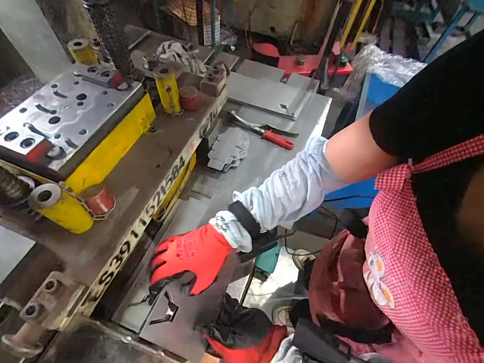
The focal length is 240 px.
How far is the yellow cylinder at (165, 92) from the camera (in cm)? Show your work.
Edge pixels: (162, 64), (174, 114)
Actual span parallel to the image plane ≈ 10.9 cm
Span in pixels = √((174 - 162)² + (114 - 64)²) = 51 px
Distance from the camera = focal length × actual span / span in pixels = 240 × 10.9 / 51 = 51.3 cm
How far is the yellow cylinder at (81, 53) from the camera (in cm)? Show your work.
Edge pixels: (75, 39), (90, 65)
Actual span parallel to the image plane ≈ 6.3 cm
Span in pixels = √((90 - 75)² + (65 - 39)²) = 30 px
Distance from the camera = focal length × actual span / span in pixels = 240 × 6.3 / 30 = 50.4 cm
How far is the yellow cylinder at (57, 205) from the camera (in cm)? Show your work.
Edge pixels: (32, 190), (91, 226)
Actual span parallel to the image plane ≈ 10.3 cm
Span in pixels = √((91 - 32)² + (226 - 190)²) = 69 px
Distance from the camera = focal length × actual span / span in pixels = 240 × 10.3 / 69 = 35.8 cm
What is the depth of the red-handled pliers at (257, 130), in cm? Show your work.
Edge pixels: (227, 114), (293, 148)
Actual span parallel to the image plane ≈ 21.1 cm
Span in pixels = √((293 - 227)² + (148 - 114)²) = 74 px
Distance from the camera = focal length × actual span / span in pixels = 240 × 21.1 / 74 = 68.4 cm
